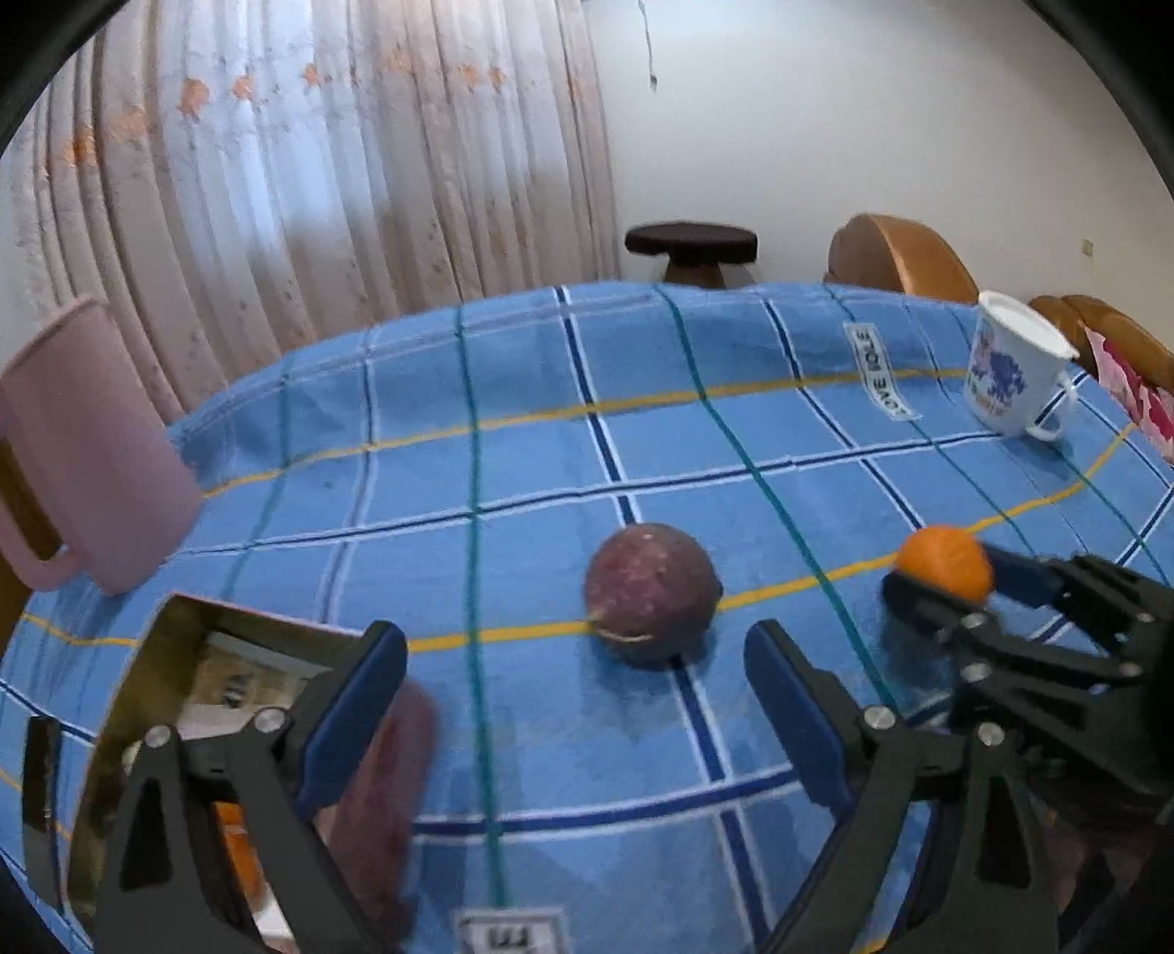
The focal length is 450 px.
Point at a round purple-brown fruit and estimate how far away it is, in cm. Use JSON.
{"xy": [650, 588], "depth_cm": 14.4}
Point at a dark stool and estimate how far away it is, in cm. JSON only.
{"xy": [698, 249], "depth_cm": 164.5}
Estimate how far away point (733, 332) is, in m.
0.290
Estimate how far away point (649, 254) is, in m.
1.733
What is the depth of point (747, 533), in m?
0.205
